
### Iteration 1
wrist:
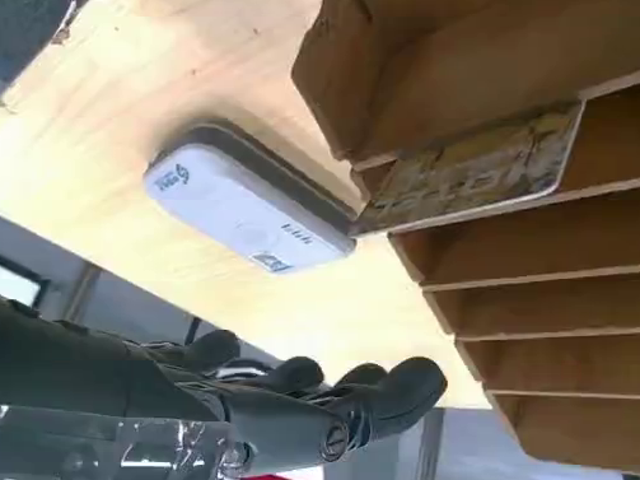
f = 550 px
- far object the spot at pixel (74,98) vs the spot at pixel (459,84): spot at pixel (74,98)
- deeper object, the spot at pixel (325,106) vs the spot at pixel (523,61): spot at pixel (325,106)

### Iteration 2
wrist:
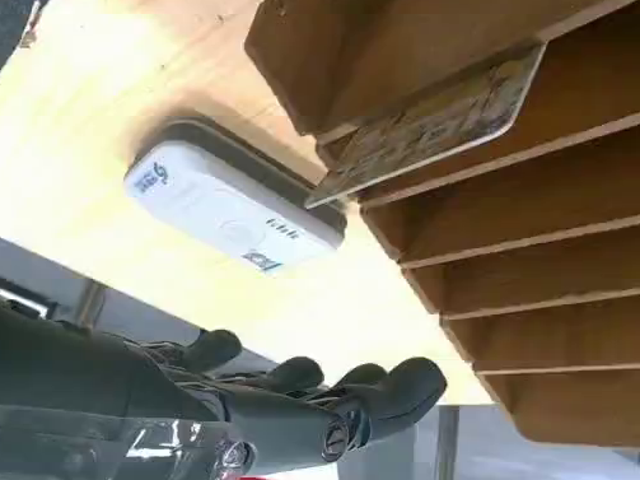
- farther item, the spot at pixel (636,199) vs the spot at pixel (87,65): spot at pixel (87,65)
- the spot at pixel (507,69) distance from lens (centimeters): 12.2
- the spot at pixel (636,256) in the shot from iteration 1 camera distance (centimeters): 14.9

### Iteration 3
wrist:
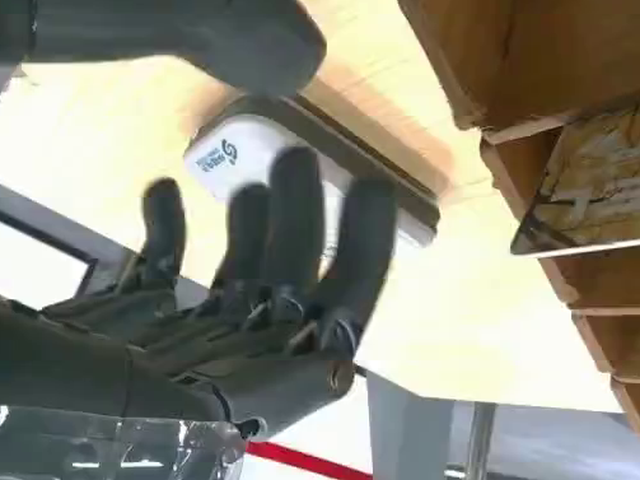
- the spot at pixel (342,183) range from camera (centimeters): 25.9
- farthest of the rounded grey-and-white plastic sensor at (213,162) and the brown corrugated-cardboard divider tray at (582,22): rounded grey-and-white plastic sensor
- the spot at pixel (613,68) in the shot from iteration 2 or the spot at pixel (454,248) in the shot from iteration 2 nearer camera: spot at pixel (613,68) in the shot from iteration 2
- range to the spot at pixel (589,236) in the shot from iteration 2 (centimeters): 17.1
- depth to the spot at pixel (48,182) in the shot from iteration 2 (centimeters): 39.3
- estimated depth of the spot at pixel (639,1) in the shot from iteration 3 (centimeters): 10.6
